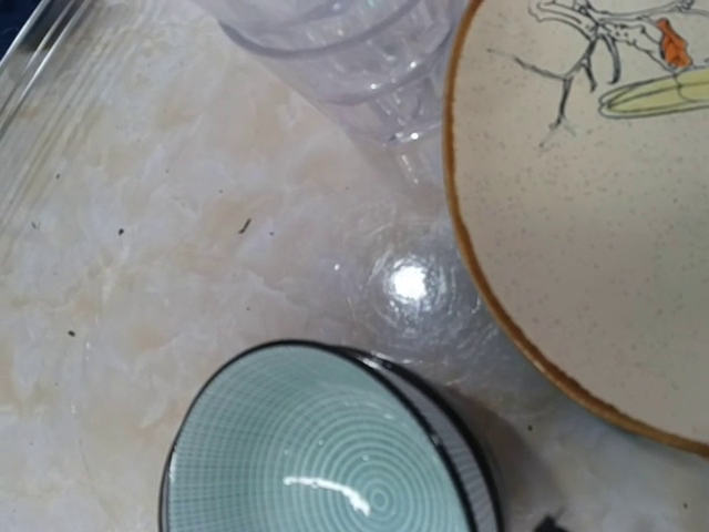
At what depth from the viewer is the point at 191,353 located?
10.05 inches

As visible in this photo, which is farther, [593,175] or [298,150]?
[298,150]

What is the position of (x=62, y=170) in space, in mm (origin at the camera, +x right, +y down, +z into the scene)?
(-170, -57, 312)

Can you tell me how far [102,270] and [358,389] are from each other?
7.17 inches

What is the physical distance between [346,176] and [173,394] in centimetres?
12.8

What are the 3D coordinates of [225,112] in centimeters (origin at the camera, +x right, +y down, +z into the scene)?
(-6.3, -7.8, 27.7)

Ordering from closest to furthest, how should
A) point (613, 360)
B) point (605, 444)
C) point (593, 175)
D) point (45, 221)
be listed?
point (613, 360), point (593, 175), point (605, 444), point (45, 221)

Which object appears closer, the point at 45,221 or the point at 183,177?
the point at 183,177

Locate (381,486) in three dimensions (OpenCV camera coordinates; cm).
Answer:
(1.1, 7.3, 18.2)

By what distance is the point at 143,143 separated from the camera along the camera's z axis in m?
0.292

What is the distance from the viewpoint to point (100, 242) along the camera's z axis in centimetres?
28.9

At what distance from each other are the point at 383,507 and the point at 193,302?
132 mm

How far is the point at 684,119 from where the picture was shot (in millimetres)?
154

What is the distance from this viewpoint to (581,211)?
0.160m

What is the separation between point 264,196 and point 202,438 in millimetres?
122

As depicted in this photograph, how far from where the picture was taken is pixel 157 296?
0.268m

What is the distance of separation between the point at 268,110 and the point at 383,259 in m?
0.097

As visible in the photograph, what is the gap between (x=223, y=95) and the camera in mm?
280

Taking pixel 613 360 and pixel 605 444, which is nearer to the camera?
pixel 613 360

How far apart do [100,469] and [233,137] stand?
0.586ft

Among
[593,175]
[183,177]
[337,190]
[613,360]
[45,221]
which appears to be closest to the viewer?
[613,360]

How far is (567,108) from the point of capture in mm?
170

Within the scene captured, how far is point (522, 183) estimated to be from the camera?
0.165 metres
